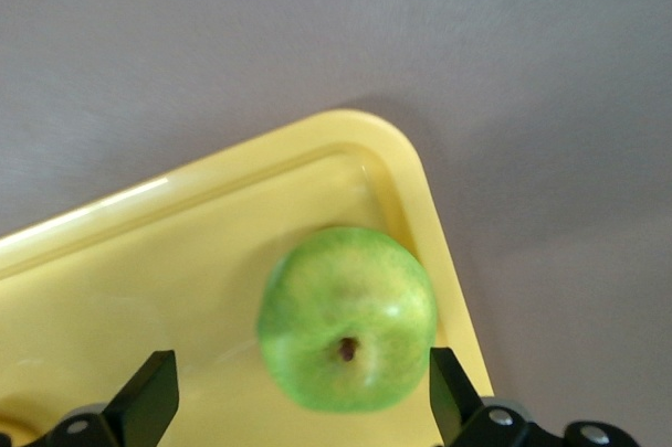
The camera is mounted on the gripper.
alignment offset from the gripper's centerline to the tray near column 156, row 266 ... Left by 8cm / up by 2cm
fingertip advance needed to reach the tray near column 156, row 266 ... 6cm
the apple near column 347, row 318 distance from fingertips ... 2cm
